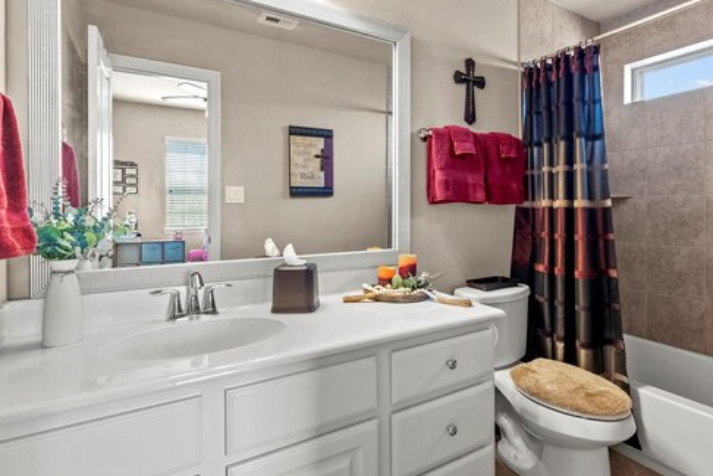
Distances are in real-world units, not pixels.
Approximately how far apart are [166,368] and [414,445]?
2.34 feet

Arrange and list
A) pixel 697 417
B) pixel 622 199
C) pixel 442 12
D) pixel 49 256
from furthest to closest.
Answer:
pixel 622 199 > pixel 442 12 > pixel 697 417 > pixel 49 256

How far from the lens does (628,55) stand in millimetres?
2445

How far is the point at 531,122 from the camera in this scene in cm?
207

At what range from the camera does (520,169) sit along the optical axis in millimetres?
2054

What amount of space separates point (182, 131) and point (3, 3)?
20.8 inches

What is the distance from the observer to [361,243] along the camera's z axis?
68.1 inches

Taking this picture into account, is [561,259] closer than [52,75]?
No

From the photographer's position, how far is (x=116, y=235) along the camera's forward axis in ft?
4.21

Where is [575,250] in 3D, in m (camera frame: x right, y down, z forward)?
(1.05, 0.06, 1.89)

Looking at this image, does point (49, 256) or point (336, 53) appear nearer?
point (49, 256)

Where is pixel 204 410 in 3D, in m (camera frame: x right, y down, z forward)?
(-0.32, 0.37, 0.92)

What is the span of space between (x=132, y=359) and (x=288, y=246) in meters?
0.56

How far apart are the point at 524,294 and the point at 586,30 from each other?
1867 millimetres

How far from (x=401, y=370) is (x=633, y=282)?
208 centimetres

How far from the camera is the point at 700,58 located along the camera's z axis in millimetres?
2173

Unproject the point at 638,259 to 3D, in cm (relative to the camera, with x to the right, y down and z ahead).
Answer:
(176, 13, 244)

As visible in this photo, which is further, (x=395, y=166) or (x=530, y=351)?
(x=530, y=351)

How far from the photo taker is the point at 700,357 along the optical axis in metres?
2.11

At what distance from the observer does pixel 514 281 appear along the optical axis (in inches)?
78.5

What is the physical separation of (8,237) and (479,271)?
5.89ft

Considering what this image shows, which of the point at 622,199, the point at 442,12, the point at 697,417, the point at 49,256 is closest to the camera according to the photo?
the point at 49,256

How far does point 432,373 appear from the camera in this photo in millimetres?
1218
